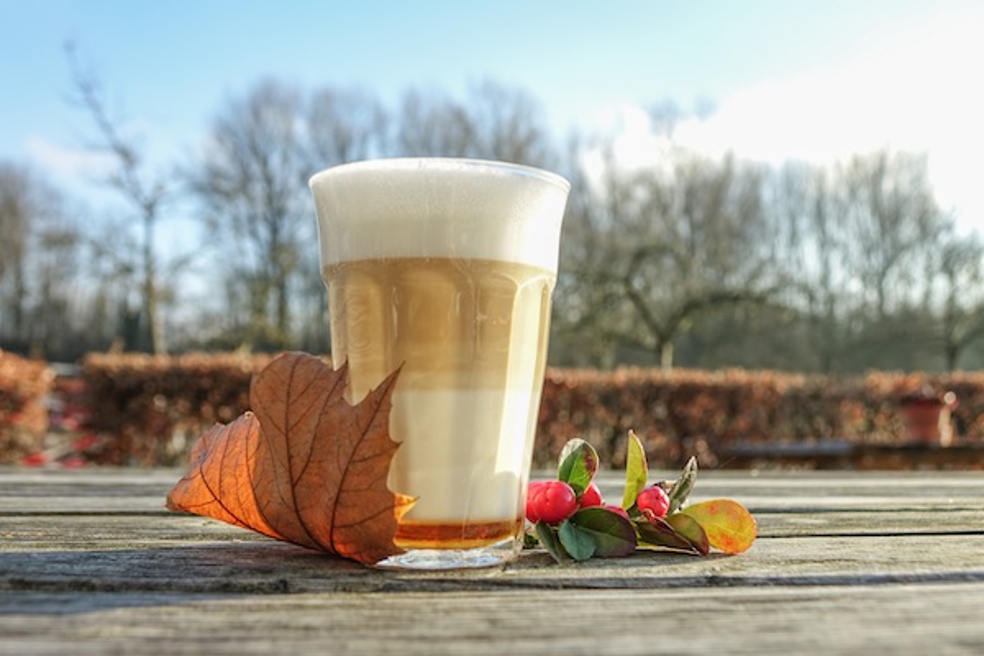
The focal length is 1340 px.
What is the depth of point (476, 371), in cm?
43.4
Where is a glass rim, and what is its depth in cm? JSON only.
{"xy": [443, 168], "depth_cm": 43.3}
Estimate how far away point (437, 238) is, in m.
0.43
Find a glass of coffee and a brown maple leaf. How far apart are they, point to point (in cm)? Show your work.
Glass of coffee: pixel (445, 335), depth ≈ 43.2 cm
Brown maple leaf: pixel (302, 464), depth ≈ 40.3 cm
Difference across the image ≈ 5.7 cm
Depth difference = 43.2 − 40.3 = 2.9 cm
Straight-line distance = √(difference across the image² + depth difference²) = √(5.7² + 2.9²) = 6.4 cm
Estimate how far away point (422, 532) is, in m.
0.42
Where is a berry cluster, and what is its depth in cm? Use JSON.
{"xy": [630, 520], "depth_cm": 44.1}
